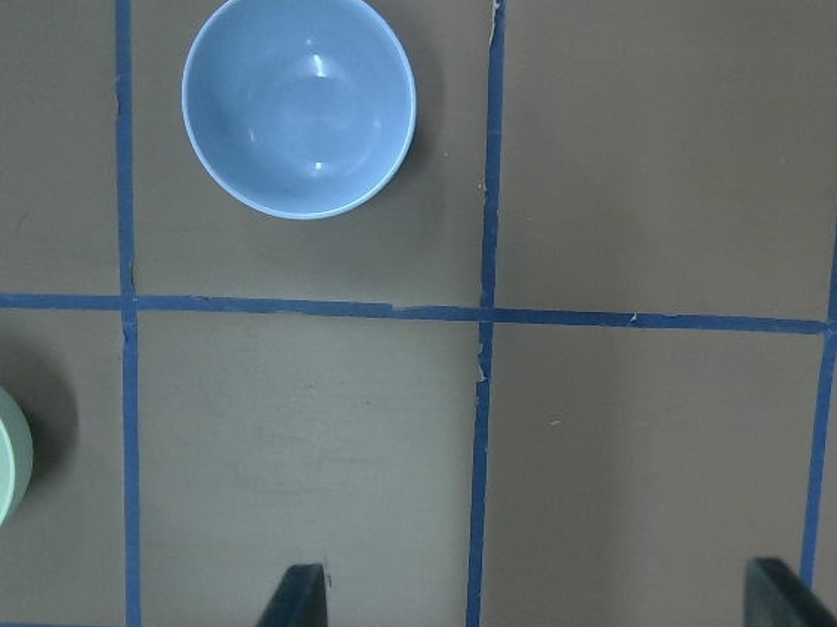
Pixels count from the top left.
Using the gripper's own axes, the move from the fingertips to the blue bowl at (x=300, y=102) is 5.1 inches left, 6.8 inches up and 11.9 inches forward.
